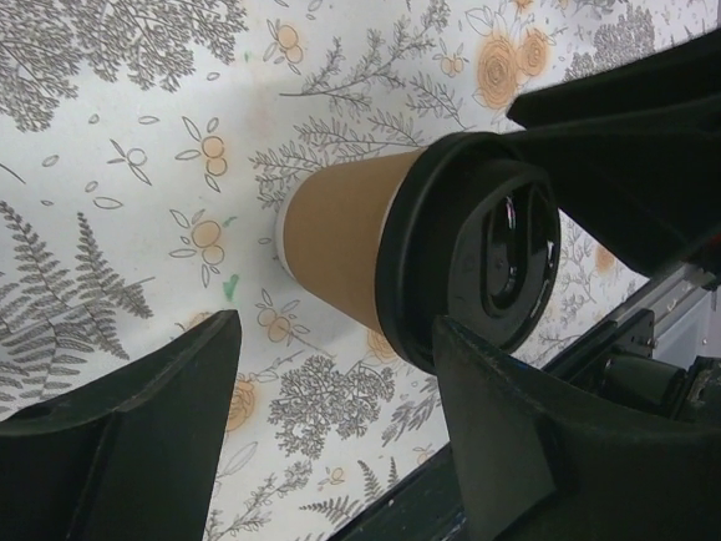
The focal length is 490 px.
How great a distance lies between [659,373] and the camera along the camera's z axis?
438mm

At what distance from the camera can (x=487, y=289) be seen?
0.514ft

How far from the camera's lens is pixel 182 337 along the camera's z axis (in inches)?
4.59

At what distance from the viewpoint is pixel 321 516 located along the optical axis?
0.923 feet

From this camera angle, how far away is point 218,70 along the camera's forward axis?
19.8 cm

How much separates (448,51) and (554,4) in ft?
0.373

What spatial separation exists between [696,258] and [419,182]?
11.4 cm

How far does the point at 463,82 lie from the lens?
0.292m

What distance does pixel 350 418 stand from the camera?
11.07 inches

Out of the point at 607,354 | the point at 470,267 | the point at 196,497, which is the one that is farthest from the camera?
the point at 607,354

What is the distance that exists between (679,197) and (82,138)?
214mm

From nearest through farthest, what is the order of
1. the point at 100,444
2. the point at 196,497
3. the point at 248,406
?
the point at 100,444 < the point at 196,497 < the point at 248,406

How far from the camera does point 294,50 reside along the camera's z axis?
21.8 cm

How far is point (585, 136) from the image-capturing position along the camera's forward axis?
0.177 m

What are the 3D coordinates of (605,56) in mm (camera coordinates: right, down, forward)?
(193, -168, 387)

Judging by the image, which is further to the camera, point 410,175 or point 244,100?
point 244,100

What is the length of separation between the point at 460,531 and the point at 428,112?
1.008ft

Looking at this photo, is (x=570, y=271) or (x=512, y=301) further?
(x=570, y=271)

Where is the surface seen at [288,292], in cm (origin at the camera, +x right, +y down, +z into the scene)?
(-3.6, 1.1, 23.9)

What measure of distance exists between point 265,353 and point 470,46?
0.212 m

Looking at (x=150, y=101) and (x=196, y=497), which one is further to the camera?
(x=150, y=101)

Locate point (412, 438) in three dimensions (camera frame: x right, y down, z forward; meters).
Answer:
(0.034, 0.109, 0.321)

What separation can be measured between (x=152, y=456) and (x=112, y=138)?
138 millimetres
